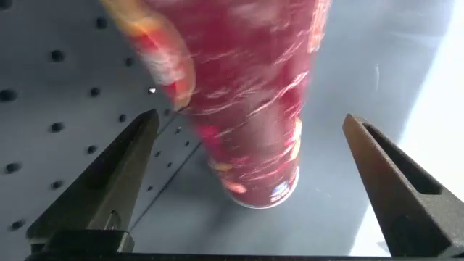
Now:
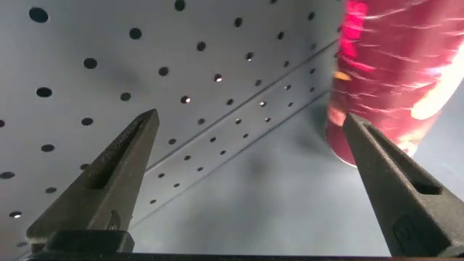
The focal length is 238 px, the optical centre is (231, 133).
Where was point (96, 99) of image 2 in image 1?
out of view
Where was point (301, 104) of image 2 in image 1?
[182, 159]
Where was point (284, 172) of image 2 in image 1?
[181, 237]
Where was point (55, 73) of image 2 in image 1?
out of view
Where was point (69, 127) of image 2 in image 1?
out of view
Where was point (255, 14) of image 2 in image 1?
[76, 112]
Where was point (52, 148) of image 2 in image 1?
out of view
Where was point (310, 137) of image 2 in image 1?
[198, 190]
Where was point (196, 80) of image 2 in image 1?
[24, 201]
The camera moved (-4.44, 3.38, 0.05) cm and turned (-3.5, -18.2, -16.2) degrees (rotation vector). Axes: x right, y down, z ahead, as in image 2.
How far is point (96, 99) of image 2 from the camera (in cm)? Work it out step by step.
In image 1: out of view, so can't triangulate
Depth ≈ 12.2 cm
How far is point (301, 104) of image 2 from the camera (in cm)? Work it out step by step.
In image 1: (182, 159)
Lens distortion: small
Without the rotation = (182, 159) rotated by (3.5, 18.2, 16.2) degrees = (254, 140)
Shift in x = 254 - 301 = -47 px
Pixels from centre = 254 - 231 = 23 px
Depth = (focal length * move right - pixels from centre * move ahead) / shift = (238 * (-4.44) - 23 * 0.05) / (-47) = (-1056.72 - 1.15) / (-47) = -1057.87 / (-47) = 22.5 cm
